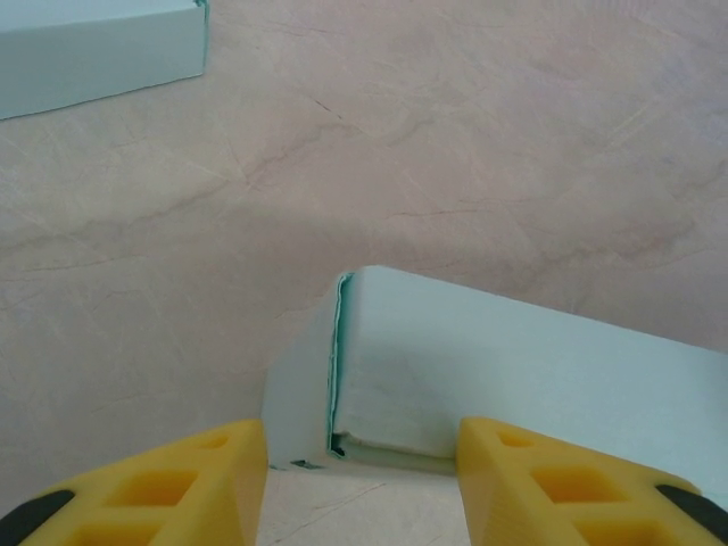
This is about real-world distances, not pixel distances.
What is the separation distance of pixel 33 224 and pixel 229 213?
3.02 inches

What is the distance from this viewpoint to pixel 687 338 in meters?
0.277

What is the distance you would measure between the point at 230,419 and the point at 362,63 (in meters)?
0.216

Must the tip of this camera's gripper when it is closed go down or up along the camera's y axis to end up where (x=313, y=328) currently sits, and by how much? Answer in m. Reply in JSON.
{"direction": "up", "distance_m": 0.021}

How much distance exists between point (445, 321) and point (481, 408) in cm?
2.1

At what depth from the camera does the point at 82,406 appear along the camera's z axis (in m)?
0.160

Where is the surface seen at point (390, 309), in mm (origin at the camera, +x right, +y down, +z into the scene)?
(7, 8, 100)

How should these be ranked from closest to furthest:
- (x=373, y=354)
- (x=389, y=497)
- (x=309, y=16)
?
(x=373, y=354) < (x=389, y=497) < (x=309, y=16)

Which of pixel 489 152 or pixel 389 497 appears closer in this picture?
pixel 389 497

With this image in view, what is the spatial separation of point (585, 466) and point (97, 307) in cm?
17.3

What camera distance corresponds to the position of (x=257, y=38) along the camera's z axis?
25.1 centimetres

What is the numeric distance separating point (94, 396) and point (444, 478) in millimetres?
133

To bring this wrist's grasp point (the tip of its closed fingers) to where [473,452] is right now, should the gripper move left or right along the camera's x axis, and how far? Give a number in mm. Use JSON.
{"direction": "right", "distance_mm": 21}

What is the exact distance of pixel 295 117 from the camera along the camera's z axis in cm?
23.9

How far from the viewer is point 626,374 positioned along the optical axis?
11.4cm

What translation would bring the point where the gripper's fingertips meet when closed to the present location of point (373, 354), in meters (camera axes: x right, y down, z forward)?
(0.003, -0.018, 0.002)

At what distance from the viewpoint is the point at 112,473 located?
0.068m

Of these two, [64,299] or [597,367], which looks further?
[64,299]

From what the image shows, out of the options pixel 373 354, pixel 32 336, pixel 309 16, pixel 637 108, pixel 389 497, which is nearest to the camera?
pixel 373 354

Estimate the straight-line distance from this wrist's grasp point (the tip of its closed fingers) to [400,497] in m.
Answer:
0.110

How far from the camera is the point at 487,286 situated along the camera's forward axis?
9.47 inches

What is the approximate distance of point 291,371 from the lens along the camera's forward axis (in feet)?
0.457

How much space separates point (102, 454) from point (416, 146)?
0.702 ft

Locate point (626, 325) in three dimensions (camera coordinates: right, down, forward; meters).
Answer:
(0.160, 0.031, 0.264)

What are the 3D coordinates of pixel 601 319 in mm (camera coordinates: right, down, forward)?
(142, 26, 259)

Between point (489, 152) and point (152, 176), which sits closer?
point (152, 176)

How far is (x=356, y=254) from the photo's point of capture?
8.70 inches
